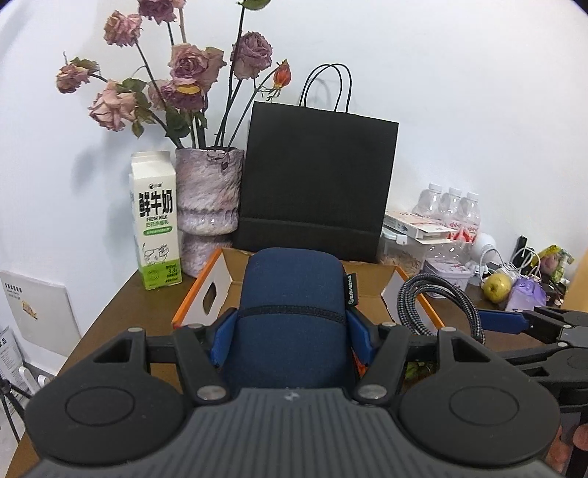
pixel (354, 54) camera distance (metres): 0.464
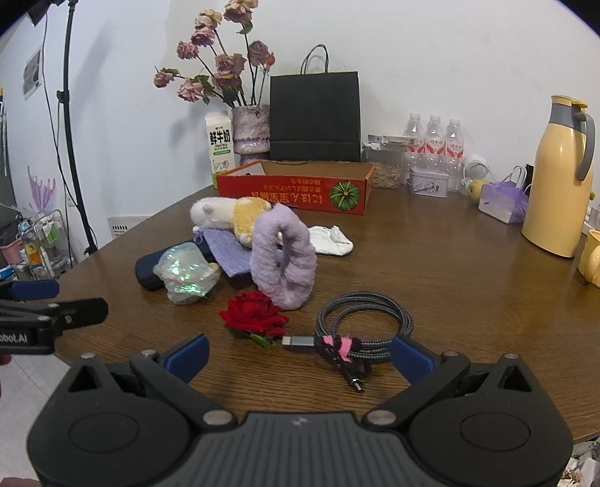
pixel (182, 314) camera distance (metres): 0.277
